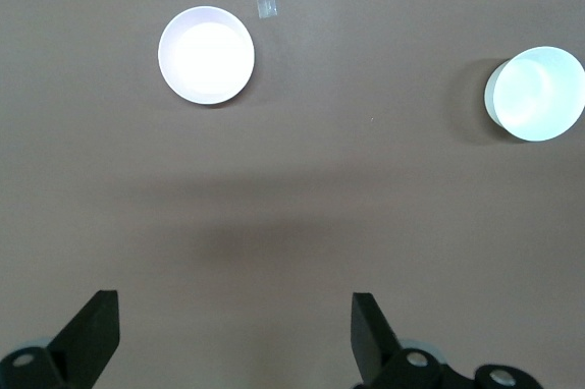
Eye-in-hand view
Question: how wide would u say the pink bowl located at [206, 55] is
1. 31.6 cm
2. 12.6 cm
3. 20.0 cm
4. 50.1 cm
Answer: 2

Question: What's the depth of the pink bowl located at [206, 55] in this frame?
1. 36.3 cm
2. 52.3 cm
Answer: 2

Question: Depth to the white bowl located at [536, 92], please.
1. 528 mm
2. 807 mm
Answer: 1

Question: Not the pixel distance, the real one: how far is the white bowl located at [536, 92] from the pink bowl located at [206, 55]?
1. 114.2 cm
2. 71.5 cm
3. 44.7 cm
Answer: 3

